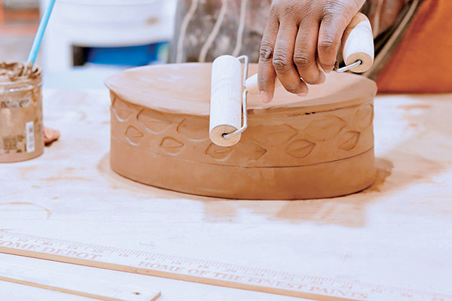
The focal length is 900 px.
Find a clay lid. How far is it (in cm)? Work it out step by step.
Position in the image: (198, 79)
Opposite edges: (105, 83), (374, 95)
Size in pixels = √((374 - 105)² + (95 - 83)²) = 269 px
Actual size ≈ 30.3 cm
Depth = focal length · actual size / size in pixels = 900 · 30.3 / 269 = 101.4 cm
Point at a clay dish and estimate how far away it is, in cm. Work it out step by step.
Position in the image: (261, 153)
Opposite edges: (112, 126), (372, 147)
Size in pixels = √((372 - 112)² + (147 - 126)²) = 261 px
Actual size ≈ 27.9 cm
Depth = focal length · actual size / size in pixels = 900 · 27.9 / 261 = 96.2 cm
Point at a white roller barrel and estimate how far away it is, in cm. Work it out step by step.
Position in the image: (225, 100)
Opposite edges: (224, 146), (227, 56)
Size in pixels = √((227 - 224)² + (146 - 56)²) = 90 px
Actual size ≈ 9.0 cm
Depth = focal length · actual size / size in pixels = 900 · 9.0 / 90 = 90.0 cm
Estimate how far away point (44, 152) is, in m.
1.133
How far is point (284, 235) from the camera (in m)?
0.896
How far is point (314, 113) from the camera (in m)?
0.939
